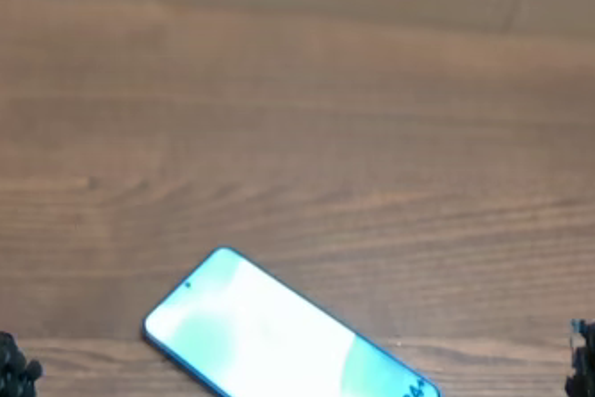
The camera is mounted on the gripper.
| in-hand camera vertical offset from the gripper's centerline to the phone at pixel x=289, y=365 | down: 168 mm |
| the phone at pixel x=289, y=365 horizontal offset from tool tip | left: 8 mm |
